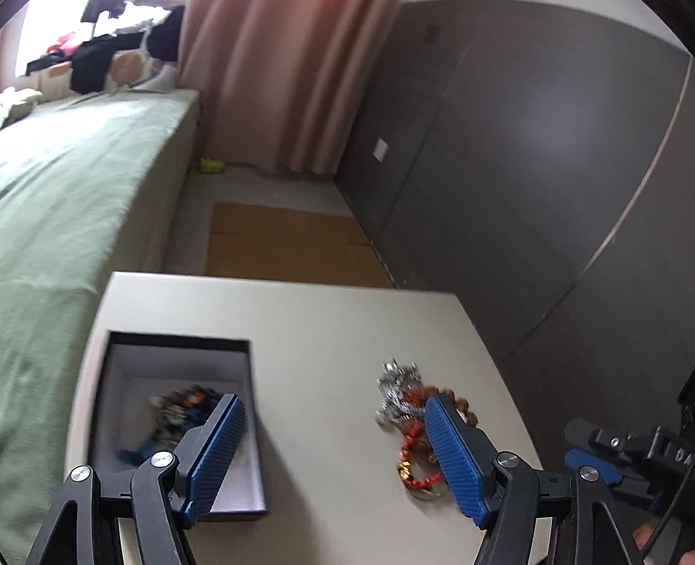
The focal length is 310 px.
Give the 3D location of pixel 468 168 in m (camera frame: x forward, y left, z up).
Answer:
(0.816, -0.357, 0.343)

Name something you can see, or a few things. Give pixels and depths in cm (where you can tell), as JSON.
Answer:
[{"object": "white table", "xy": [321, 348], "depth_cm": 28.1}, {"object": "dark grey wall", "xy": [531, 169], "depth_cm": 62.2}, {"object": "green cover", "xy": [32, 220]}, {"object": "black box", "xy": [131, 393], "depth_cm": 17.8}]

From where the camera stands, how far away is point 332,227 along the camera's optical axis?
4.367ft

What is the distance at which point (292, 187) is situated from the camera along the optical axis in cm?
151.7

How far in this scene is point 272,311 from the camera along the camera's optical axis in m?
0.29

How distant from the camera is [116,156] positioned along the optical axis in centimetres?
45.4

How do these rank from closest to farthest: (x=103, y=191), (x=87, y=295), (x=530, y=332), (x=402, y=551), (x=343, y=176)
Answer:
(x=402, y=551), (x=87, y=295), (x=103, y=191), (x=530, y=332), (x=343, y=176)

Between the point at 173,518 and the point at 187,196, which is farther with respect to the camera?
the point at 187,196

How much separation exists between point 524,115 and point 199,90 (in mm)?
1305

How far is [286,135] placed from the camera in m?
1.40

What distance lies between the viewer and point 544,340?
577mm

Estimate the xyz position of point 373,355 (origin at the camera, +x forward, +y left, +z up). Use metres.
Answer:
(0.295, -0.025, -0.071)

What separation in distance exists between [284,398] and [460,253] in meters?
0.74

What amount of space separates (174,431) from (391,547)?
17.6 centimetres

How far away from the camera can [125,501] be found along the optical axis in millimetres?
47

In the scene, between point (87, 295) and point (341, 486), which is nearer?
point (341, 486)

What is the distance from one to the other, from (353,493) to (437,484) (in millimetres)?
74

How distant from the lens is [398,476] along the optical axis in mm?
207
